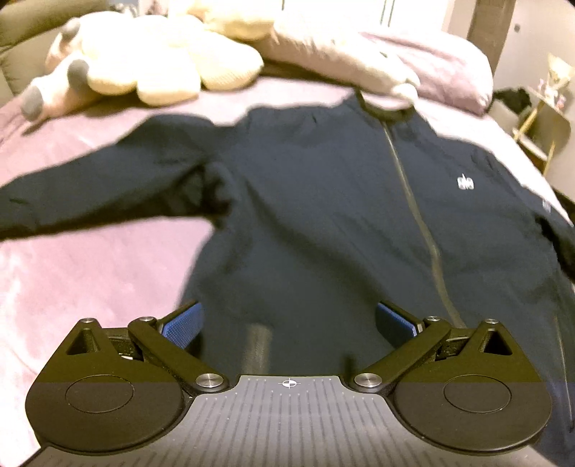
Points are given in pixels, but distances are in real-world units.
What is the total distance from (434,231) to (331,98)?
42.0 cm

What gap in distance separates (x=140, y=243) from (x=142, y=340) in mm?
211

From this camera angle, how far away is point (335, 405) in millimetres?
53

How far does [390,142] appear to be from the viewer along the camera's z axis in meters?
0.410

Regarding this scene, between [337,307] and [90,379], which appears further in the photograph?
[337,307]

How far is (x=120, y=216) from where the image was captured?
26.6cm

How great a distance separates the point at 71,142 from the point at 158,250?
1.273 feet

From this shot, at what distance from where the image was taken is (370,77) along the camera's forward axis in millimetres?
575

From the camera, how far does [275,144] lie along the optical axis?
0.343 metres

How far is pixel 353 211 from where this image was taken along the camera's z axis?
0.278 metres

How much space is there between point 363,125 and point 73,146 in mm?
543

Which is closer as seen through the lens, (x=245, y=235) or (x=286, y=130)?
(x=245, y=235)

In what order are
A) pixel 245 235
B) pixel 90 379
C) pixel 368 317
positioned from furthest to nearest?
pixel 245 235 → pixel 368 317 → pixel 90 379

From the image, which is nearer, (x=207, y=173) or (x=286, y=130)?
(x=207, y=173)

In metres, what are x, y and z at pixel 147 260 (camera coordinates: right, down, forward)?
(-0.140, 0.022, 0.244)

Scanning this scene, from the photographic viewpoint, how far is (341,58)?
0.554 metres

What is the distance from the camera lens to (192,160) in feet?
0.930

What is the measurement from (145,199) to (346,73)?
0.587 m

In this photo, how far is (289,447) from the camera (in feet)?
0.134

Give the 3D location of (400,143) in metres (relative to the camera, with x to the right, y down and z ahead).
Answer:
(0.193, -0.160, 0.409)

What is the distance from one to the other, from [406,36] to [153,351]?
0.981 metres

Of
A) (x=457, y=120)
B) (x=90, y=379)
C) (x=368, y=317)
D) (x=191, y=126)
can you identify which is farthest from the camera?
(x=457, y=120)

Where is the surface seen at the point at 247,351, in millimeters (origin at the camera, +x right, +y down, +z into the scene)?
(-28, 81, 178)
